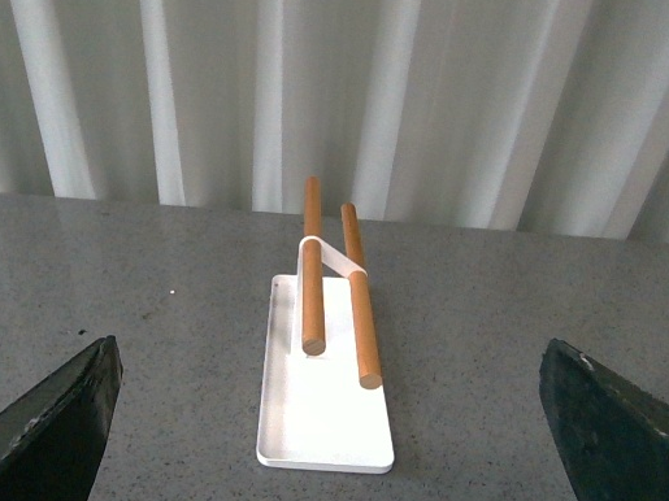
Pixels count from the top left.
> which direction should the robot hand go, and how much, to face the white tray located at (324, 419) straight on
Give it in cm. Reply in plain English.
Lining up the fingers on the white tray located at (324, 419) means moving them 2.9 centimetres to the right and 26.3 centimetres down.
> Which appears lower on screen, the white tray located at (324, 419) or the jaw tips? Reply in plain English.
In the picture, the white tray located at (324, 419) appears lower than the jaw tips.
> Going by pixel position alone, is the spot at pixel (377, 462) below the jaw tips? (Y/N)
Y.
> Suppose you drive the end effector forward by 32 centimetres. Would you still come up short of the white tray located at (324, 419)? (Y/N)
N
